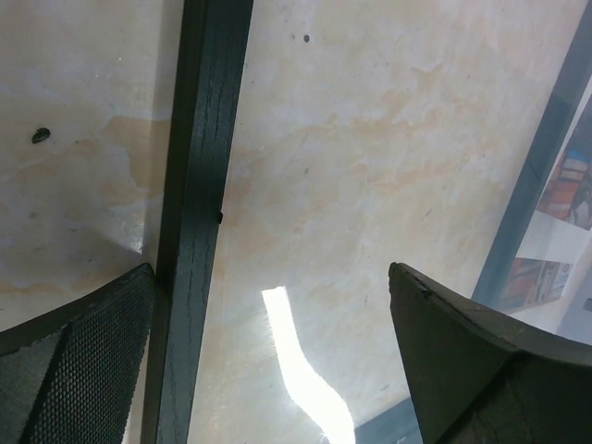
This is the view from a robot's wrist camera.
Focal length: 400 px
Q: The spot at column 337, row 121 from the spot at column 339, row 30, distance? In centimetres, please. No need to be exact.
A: roughly 4 cm
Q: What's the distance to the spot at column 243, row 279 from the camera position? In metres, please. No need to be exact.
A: roughly 0.18 m
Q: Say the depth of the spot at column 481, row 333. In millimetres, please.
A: roughly 85 mm
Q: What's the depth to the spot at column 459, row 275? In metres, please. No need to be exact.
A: roughly 0.35 m
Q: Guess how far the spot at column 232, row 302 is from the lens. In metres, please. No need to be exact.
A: roughly 0.18 m
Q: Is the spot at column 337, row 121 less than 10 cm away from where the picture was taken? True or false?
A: false
